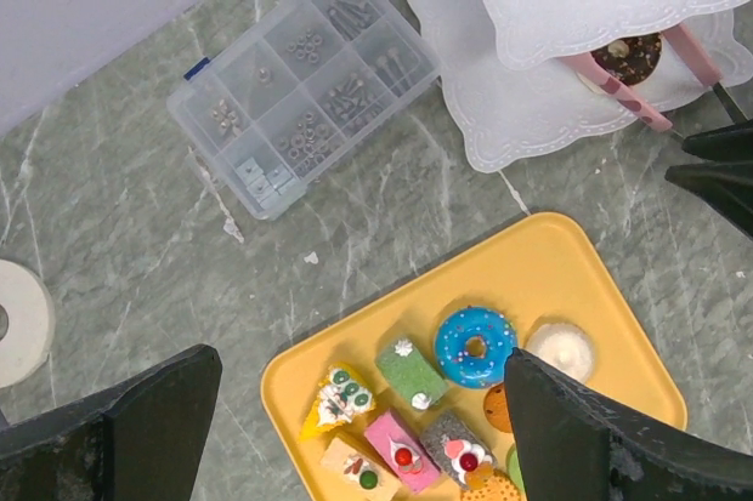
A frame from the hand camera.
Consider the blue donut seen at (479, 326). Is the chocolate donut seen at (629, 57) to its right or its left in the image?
right
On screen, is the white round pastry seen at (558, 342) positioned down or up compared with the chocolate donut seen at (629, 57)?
down
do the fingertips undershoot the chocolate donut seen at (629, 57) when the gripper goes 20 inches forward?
no
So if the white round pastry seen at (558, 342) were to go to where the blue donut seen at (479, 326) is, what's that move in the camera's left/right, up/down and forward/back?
left: 2.4 inches, up: 0.5 inches and forward: 0.3 inches
